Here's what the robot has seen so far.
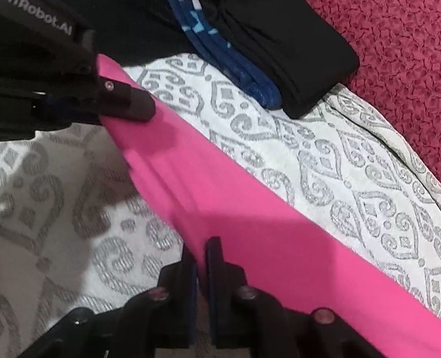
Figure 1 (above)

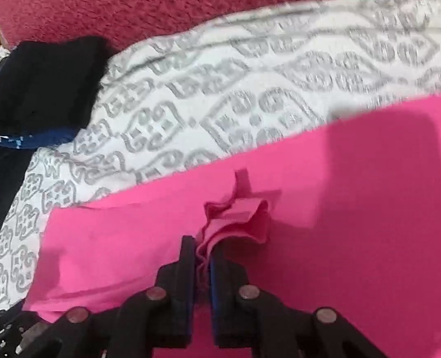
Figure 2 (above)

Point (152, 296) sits 7.6 cm from the camera.
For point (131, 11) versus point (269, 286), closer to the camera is point (269, 286).
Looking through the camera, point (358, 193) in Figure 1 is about 26.0 cm away.
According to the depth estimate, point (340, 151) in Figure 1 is 29.1 cm from the camera.
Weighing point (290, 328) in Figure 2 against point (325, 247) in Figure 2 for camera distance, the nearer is point (290, 328) in Figure 2.
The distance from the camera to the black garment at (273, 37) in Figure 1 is 28.9 cm.
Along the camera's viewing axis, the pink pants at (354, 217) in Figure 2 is 13.2 cm out.
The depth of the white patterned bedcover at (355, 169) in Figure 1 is 27.9 cm.
